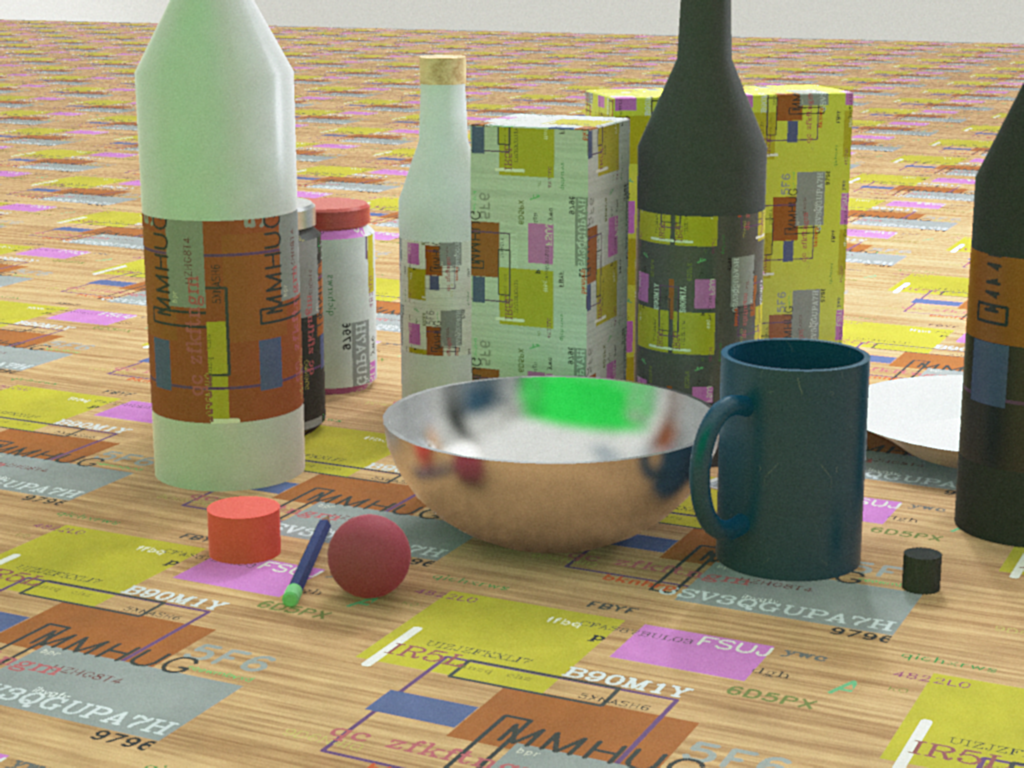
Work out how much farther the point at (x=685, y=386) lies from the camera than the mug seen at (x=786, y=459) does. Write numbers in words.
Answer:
nineteen centimetres
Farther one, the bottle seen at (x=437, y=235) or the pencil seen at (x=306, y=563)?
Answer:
the bottle
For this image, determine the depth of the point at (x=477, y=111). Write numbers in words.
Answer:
three hundred twenty-four centimetres
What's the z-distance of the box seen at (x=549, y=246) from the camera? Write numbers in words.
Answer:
one hundred three centimetres
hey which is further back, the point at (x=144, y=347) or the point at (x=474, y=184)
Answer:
the point at (x=144, y=347)
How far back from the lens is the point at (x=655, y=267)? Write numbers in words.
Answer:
one hundred five centimetres
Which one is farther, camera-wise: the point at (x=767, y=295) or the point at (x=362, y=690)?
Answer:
the point at (x=767, y=295)
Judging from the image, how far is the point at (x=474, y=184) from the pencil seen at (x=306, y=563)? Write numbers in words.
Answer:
twenty-six centimetres
